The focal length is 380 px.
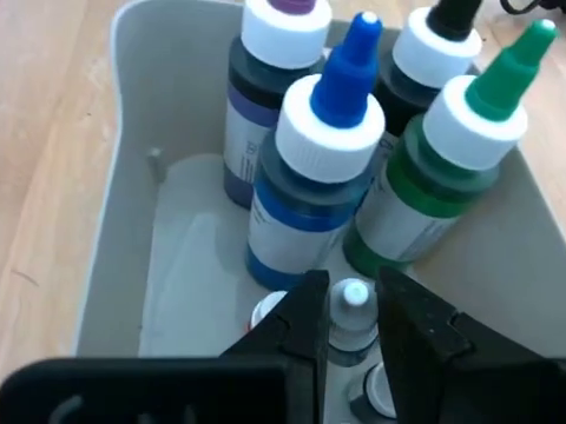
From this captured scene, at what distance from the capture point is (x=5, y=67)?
0.219 metres

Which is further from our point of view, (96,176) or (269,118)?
(96,176)

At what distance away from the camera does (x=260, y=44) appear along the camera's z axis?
11.9 centimetres

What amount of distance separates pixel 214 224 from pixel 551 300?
13.7 cm

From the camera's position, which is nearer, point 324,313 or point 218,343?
point 324,313

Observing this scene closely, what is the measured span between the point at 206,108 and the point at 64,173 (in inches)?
2.97

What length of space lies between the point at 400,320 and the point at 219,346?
96mm

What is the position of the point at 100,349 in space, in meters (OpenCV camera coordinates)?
(-0.051, 0.039, 0.111)

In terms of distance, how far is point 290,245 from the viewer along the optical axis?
0.129 m

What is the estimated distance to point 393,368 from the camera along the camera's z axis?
8.4 cm

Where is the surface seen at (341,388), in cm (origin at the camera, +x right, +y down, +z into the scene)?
(2.4, 7.1, 15.2)

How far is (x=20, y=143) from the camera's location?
195mm

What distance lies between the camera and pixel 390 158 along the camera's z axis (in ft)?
0.434

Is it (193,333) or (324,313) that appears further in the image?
(193,333)

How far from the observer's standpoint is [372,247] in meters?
0.157

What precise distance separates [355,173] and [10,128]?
183 millimetres

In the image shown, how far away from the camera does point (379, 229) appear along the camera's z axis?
146mm

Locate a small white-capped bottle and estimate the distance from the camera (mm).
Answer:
(350, 297), 92 mm
